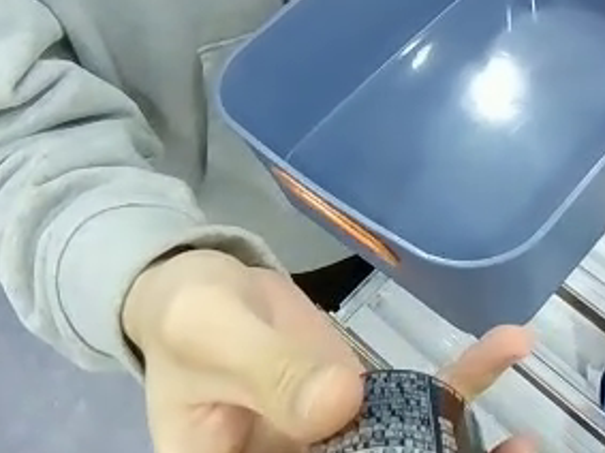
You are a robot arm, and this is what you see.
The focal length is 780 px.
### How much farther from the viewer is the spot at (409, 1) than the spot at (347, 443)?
Approx. 31 cm

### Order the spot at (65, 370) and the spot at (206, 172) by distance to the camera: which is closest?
The spot at (206, 172)

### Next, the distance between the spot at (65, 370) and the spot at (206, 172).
Approx. 139 cm

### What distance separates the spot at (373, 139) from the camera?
Approx. 47 cm

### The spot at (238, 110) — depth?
Approx. 42 cm

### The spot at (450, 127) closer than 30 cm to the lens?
No

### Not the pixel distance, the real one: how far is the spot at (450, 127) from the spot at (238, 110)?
Approx. 13 cm

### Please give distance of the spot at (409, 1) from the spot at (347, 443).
Approx. 36 cm

